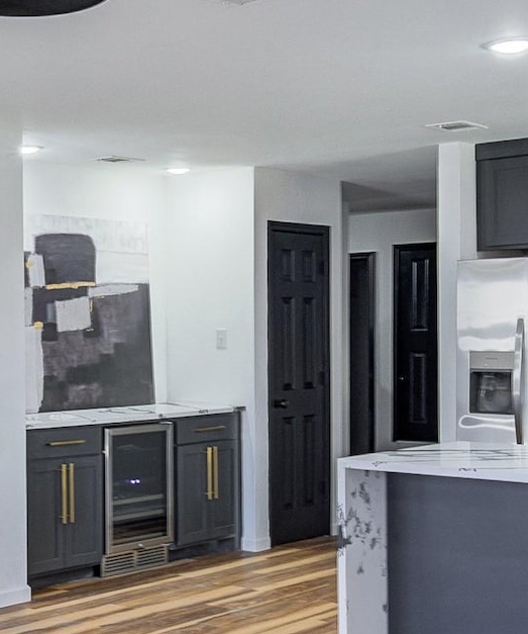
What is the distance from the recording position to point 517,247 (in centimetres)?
582

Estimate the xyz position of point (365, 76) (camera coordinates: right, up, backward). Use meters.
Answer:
(0.41, 0.96, -4.34)

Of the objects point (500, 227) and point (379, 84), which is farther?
point (500, 227)

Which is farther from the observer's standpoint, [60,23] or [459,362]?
[459,362]

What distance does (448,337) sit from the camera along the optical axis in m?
6.04

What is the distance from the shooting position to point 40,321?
6459mm

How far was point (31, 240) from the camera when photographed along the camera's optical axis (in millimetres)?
6454

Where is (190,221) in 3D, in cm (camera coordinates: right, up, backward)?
(-49, 63, -712)

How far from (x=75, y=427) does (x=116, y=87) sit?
216cm

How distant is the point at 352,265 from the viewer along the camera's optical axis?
1031 centimetres

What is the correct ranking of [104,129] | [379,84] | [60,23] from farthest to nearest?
[104,129], [379,84], [60,23]

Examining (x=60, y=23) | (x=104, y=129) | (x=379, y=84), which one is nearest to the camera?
(x=60, y=23)

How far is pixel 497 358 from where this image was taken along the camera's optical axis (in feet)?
18.5

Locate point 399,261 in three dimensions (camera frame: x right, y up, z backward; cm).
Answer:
(125, 51, -996)

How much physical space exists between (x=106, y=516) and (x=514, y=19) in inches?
147

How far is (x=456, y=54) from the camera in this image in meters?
4.01

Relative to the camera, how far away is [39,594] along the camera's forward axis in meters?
5.69

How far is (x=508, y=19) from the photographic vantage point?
356 cm

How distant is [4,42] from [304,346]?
374 centimetres

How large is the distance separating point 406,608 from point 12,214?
9.54 feet

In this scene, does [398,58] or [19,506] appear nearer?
[398,58]

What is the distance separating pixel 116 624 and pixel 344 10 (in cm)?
304

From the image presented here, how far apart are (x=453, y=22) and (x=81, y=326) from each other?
370 centimetres
